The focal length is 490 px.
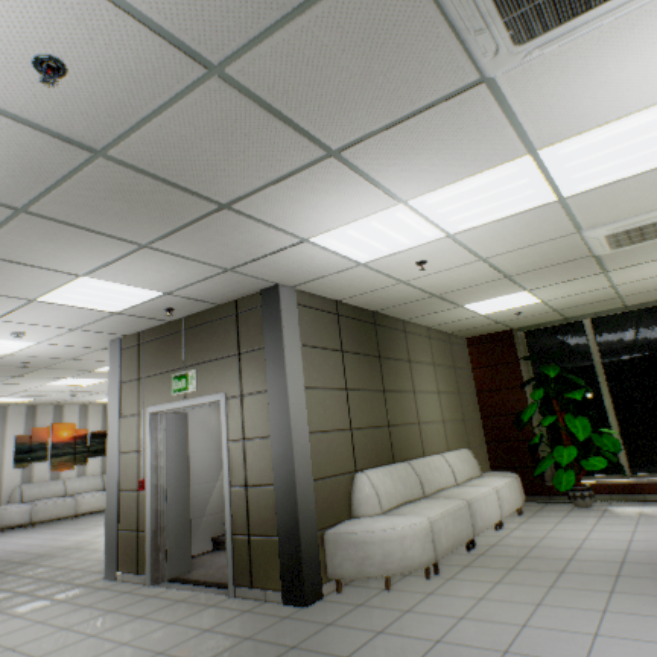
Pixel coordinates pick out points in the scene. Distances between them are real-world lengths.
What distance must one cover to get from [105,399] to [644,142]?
14915 mm

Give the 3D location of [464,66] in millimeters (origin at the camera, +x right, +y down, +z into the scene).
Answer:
(695, -1348, 2417)

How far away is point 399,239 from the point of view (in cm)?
465

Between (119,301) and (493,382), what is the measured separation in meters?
7.58

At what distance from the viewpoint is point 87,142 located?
267 cm

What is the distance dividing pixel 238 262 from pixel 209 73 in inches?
102

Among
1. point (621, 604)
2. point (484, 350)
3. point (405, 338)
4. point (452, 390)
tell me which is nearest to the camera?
point (621, 604)

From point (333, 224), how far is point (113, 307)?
10.5ft

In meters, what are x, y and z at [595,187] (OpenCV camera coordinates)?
(2.21, -1.18, 4.03)

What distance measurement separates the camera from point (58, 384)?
11.0 meters

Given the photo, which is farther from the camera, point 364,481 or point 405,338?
point 405,338

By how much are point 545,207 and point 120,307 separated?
4.78 m

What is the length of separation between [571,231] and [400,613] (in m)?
3.96

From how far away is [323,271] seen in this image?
5326 millimetres

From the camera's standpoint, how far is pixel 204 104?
2.47 m

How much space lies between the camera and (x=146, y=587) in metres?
6.15

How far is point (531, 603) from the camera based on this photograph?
4465mm

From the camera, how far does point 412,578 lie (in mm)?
5491

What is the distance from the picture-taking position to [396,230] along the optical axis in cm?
442

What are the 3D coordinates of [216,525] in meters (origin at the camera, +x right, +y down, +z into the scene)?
(-1.85, 3.20, 8.21)

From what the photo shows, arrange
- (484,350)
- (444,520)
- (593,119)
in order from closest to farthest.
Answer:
(593,119) → (444,520) → (484,350)

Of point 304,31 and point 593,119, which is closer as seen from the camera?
point 304,31

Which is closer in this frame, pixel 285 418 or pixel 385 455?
pixel 285 418
